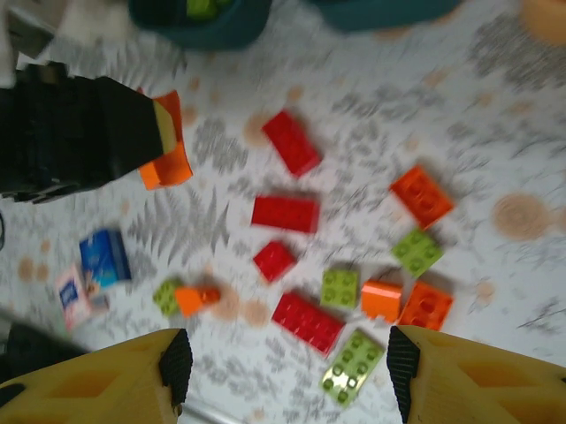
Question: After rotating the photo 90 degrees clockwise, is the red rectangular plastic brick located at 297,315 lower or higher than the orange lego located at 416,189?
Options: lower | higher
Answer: higher

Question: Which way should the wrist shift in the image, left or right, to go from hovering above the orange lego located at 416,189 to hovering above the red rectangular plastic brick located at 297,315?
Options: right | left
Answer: left

